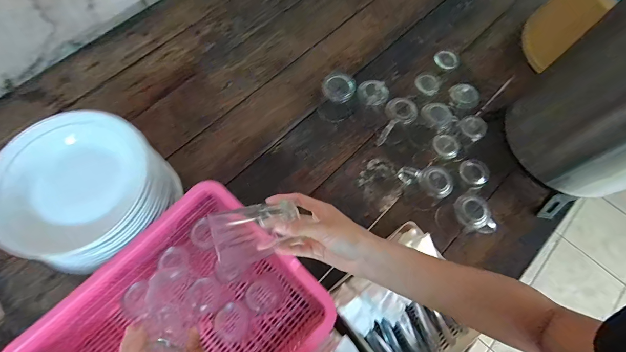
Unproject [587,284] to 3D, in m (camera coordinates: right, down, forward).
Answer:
(1.090, 0.432, 1.198)

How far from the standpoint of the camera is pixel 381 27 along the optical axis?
757mm

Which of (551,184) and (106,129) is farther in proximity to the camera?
(551,184)

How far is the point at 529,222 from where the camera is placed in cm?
61.9

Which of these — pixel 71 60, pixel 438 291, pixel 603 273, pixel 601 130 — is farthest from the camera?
pixel 603 273

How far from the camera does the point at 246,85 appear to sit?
71.3 cm

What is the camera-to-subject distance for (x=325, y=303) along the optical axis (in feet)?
1.54

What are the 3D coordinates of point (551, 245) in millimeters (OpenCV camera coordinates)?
(1009, 294, 1278)

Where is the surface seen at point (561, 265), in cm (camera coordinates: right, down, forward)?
(101.9, 36.7, 124.0)

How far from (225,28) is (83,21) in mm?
343

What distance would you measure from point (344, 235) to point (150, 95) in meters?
0.61

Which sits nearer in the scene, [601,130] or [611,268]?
[601,130]

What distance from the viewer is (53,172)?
1.455ft

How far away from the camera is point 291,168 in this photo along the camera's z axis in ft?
2.17

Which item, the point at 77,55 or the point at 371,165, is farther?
the point at 77,55

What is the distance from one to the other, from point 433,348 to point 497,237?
0.24 meters

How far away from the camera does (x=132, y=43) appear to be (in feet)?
2.51

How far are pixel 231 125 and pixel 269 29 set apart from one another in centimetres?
27.7

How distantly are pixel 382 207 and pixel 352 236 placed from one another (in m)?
0.32

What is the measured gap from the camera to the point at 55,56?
2.493ft

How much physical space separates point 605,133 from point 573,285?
1.08 meters

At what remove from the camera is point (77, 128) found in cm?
45.9

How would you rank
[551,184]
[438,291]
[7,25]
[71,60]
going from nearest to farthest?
[438,291] → [551,184] → [7,25] → [71,60]
